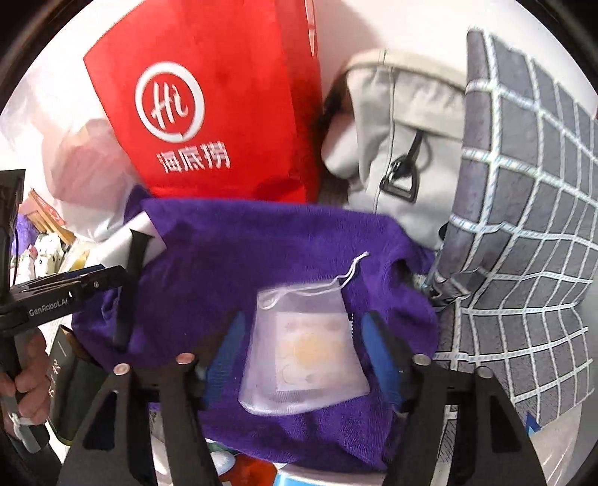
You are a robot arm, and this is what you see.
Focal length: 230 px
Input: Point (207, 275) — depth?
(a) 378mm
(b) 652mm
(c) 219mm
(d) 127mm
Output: (c) 219mm
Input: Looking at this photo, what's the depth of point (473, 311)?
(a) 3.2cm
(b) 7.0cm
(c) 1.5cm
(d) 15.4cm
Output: (d) 15.4cm
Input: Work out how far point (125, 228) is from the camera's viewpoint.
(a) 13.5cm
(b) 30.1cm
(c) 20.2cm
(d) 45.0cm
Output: (c) 20.2cm
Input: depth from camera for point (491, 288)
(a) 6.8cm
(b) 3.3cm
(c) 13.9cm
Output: (c) 13.9cm
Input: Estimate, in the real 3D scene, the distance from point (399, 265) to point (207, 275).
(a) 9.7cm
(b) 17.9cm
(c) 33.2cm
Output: (b) 17.9cm
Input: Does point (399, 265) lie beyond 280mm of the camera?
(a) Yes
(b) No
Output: (b) No
